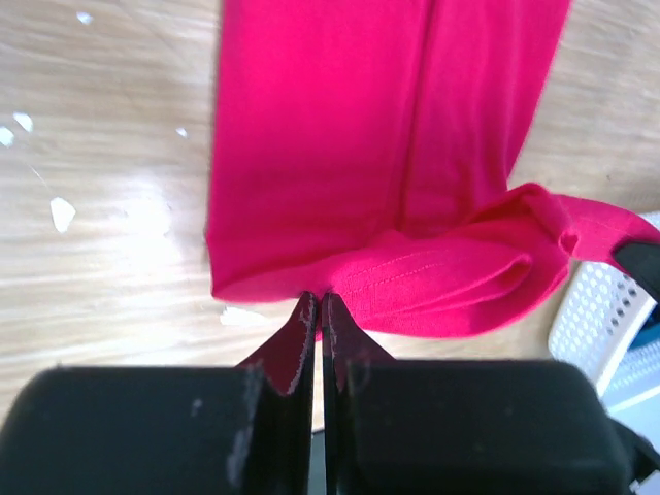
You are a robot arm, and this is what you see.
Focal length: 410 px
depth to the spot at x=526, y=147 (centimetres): 32.4
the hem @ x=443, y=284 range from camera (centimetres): 18.3
